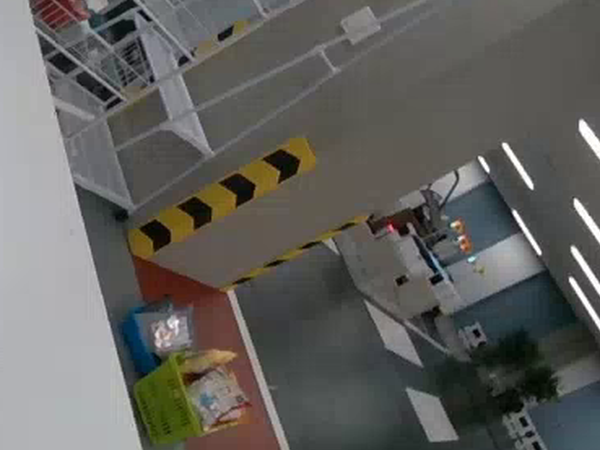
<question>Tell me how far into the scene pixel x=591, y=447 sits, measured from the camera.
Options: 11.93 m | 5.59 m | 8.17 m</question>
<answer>11.93 m</answer>
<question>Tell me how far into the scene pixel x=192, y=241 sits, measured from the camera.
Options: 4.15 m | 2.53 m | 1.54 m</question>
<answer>2.53 m</answer>
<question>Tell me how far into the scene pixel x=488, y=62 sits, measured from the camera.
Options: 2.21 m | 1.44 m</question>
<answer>2.21 m</answer>
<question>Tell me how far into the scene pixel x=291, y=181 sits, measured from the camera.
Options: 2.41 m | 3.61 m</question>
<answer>2.41 m</answer>
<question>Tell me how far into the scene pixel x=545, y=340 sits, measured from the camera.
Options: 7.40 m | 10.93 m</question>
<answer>10.93 m</answer>
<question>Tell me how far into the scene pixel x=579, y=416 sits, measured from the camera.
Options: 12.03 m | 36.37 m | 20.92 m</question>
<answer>12.03 m</answer>
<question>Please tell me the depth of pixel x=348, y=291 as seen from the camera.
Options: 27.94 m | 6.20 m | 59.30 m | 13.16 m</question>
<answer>6.20 m</answer>
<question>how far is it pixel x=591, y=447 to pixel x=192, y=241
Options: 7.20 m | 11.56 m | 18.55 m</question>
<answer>11.56 m</answer>
